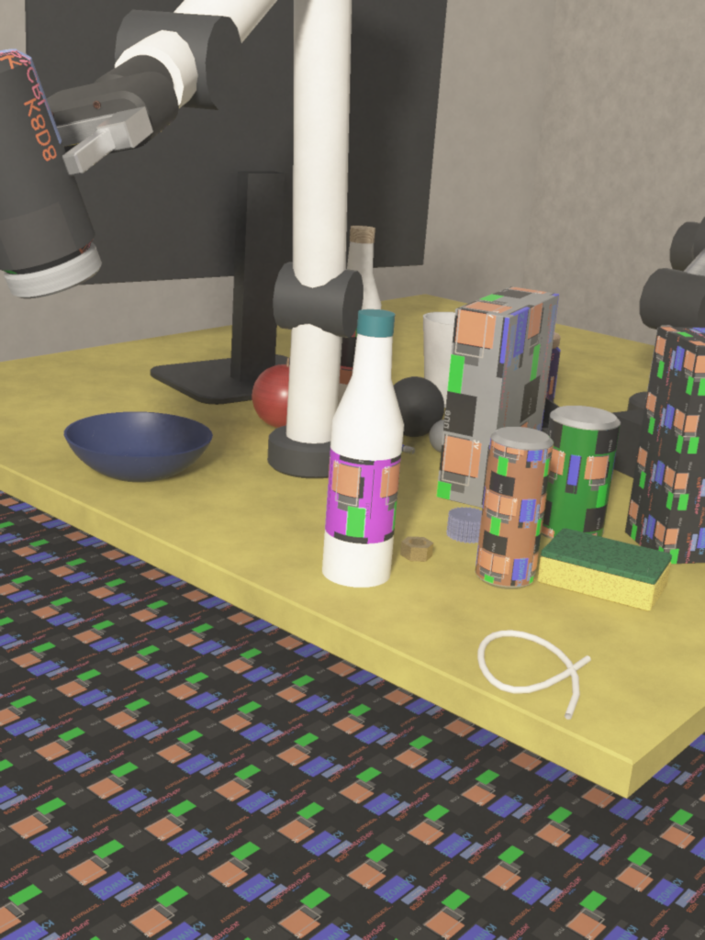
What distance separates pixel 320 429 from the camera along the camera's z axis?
4.037 ft

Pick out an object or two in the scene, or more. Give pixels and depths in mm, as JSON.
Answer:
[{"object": "gear", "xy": [464, 524], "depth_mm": 1090}, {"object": "can", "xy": [513, 507], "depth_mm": 973}]

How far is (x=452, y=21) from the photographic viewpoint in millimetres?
5032

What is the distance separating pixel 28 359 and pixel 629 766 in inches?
43.63

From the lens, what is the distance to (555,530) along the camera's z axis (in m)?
1.107

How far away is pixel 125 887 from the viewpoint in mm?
1995

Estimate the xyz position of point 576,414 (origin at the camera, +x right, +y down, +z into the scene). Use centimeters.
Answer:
(21.3, -5.3, 109.4)

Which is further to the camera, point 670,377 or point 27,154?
point 670,377

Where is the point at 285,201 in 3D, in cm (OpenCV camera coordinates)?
(-8.9, -35.4, 152.3)

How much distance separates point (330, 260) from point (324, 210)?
2.03 inches

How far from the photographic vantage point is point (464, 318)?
3.730 ft

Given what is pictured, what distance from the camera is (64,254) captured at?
0.663 m

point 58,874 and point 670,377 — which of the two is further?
point 58,874

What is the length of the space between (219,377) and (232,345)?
4.7 centimetres

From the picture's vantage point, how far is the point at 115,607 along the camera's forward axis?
2982 millimetres

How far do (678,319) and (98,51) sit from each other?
0.759 metres

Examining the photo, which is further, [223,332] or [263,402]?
[223,332]

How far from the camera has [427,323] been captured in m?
1.498
